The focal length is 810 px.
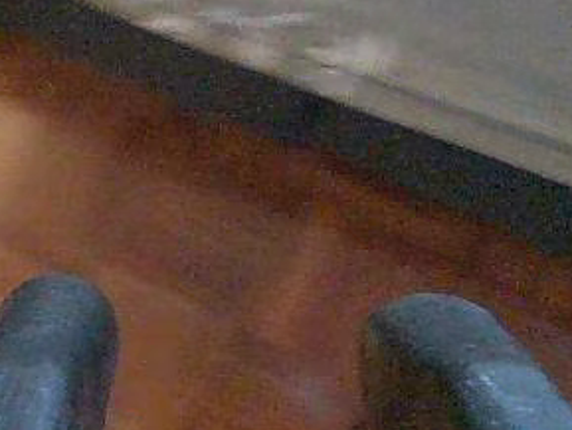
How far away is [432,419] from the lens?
0.081m

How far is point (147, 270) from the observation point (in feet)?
2.155

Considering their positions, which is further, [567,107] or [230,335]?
[230,335]

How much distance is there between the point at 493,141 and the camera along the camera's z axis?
0.465m

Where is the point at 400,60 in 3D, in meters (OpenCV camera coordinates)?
(0.057, -0.078, 0.424)

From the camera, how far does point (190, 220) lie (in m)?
0.662

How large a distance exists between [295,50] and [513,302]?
32.7 centimetres

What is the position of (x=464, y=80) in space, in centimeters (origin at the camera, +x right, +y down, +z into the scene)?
(8.8, -6.6, 42.0)

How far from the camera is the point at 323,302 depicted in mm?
665

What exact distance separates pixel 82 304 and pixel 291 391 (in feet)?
1.929

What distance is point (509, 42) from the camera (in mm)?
383

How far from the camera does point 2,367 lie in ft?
0.235

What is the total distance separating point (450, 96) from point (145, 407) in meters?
0.369

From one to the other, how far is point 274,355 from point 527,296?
211mm

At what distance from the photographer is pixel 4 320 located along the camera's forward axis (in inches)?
3.32

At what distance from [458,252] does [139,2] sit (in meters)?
0.345

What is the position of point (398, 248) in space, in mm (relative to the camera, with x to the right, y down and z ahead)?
(91, 29, 668)

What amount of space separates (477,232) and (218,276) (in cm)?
21.3

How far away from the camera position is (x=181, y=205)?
66.2cm

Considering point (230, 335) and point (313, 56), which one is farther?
point (230, 335)
